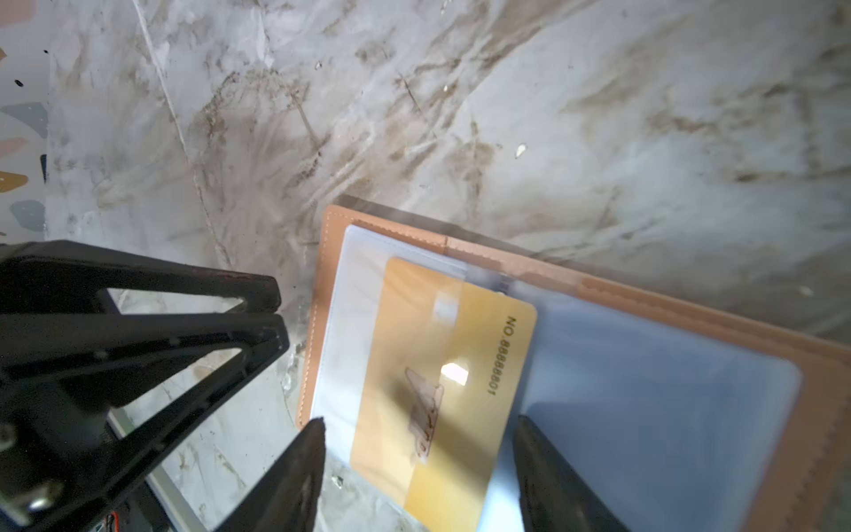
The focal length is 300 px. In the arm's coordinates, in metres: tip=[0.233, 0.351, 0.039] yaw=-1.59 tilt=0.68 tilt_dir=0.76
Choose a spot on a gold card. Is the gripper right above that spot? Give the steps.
Gold card: at (442, 350)
Going straight down, the gripper lands at: (435, 420)
Gap right in the image ≈ 0.003 m
Gap up in the image ≈ 0.023 m
Image right, in the arm's axes = (cos(yaw), sin(yaw)) = (cos(-1.59), sin(-1.59)) = (-0.019, -1.000)
Image up, in the arm's axes = (-sin(yaw), cos(yaw)) = (1.000, -0.019)
Move = gap right × image right + gap up × image up = 0.003 × (-0.019, -1.000) + 0.023 × (1.000, -0.019) = (0.023, -0.003) m
Target = tip + move = (0.233, 0.351) + (0.023, -0.003) = (0.256, 0.348) m
Distance to move = √(0.023² + (-0.003)²) = 0.023 m
Lined up (within 0.02 m)? 0.023 ≥ 0.02, so no
